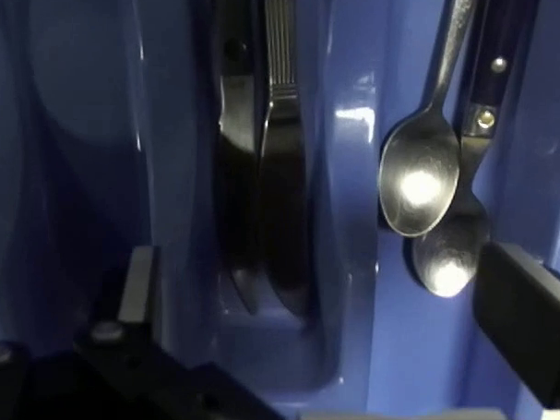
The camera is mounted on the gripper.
[request] distance from camera to the dark-handled spoon at (508, 7)? Give it in cm.
[reply] 22.4cm
[request] Can you tell if pixel (526, 321) is closer to the camera than pixel (384, 198)? (yes/no)
[reply] yes
[request] How much is the distance from the dark-handled spoon at (508, 7) to the silver spoon at (420, 173)? Give it in cm.
[reply] 6.4cm
[request] how far away is the silver spoon at (420, 173) from the camera in this shot
Give it in cm.
[reply] 25.0cm
[request] Depth-wise, pixel (136, 244) or pixel (216, 54): which comes first?
[reply] pixel (216, 54)
